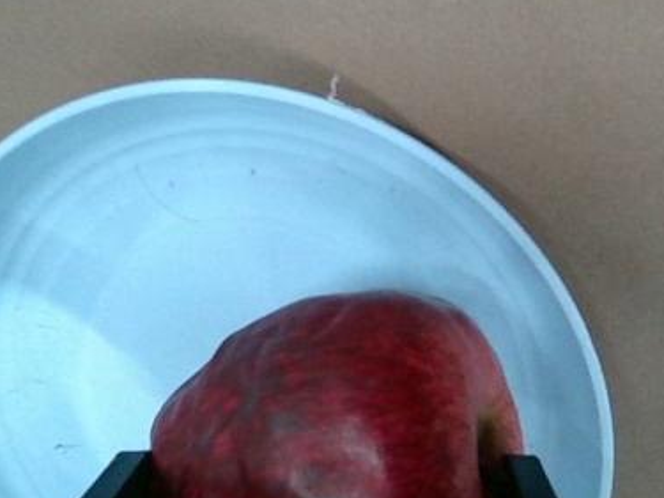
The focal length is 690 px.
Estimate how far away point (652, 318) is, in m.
0.183
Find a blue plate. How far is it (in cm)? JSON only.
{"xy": [158, 215], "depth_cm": 18.9}
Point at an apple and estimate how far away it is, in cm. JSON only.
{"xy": [326, 454], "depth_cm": 11.4}
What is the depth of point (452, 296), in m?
0.185
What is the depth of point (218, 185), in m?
0.183
